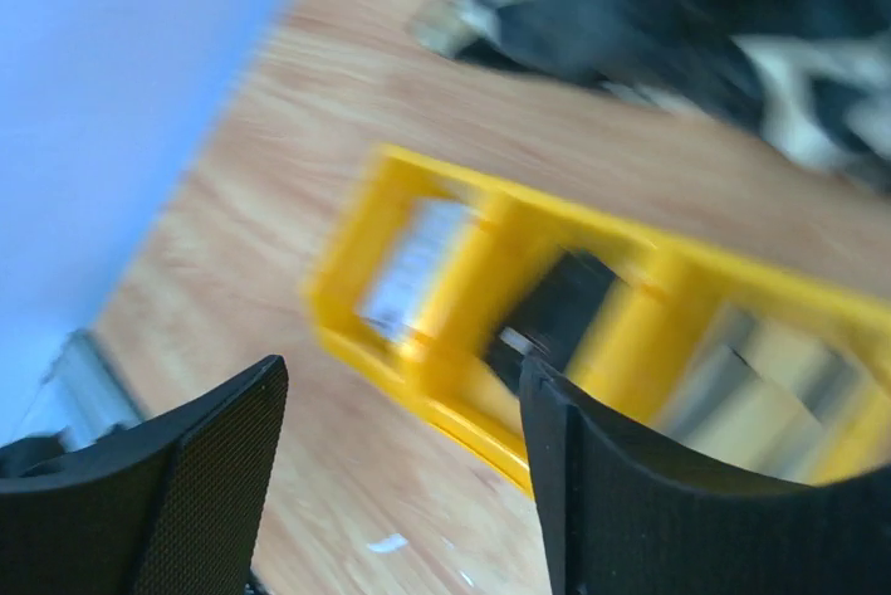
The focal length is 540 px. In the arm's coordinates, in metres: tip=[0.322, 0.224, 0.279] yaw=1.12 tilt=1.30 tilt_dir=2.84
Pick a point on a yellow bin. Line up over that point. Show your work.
Yellow bin: pixel (683, 276)
Where the gripper would land: (604, 461)
Gap right in the picture ~ 0.069 m
Gap up in the picture ~ 0.089 m
Picture right, in the arm's axes = (cos(yaw), sin(yaw)) = (cos(1.12), sin(1.12)) = (0.436, 0.900)
Picture up, in the arm's axes = (-sin(yaw), cos(yaw)) = (-0.900, 0.436)
Move = gap right * picture right + gap up * picture up = 0.069 * (0.436, 0.900) + 0.089 * (-0.900, 0.436) = (-0.050, 0.101) m
New position = tip + move = (0.322, 0.224) + (-0.050, 0.101) = (0.272, 0.325) m
Distance to move = sqrt((-0.050)**2 + 0.101**2) = 0.113 m
Lined up before moving (within 0.02 m)? 0.113 >= 0.02, so no
